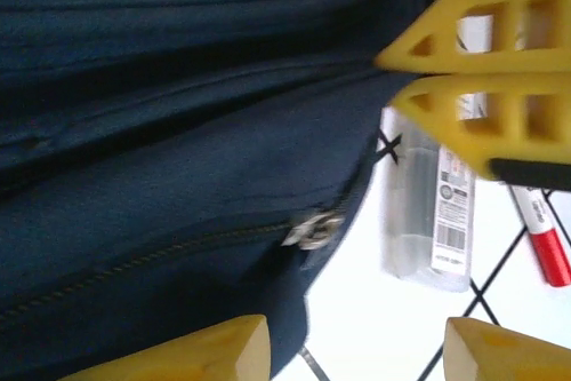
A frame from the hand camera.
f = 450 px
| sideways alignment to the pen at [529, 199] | right 11.1 centimetres |
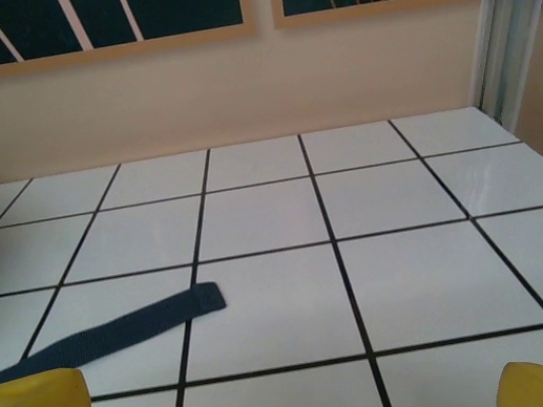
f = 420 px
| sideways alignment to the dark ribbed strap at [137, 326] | left 9.0 centimetres |
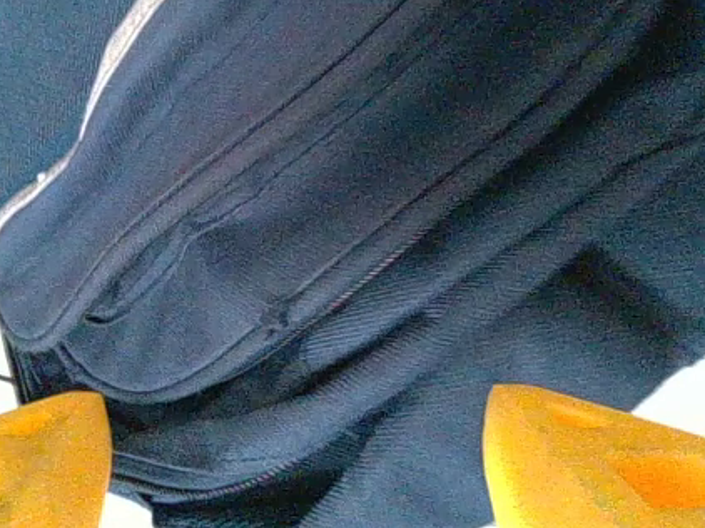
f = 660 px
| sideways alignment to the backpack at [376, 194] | right 1.8 centimetres |
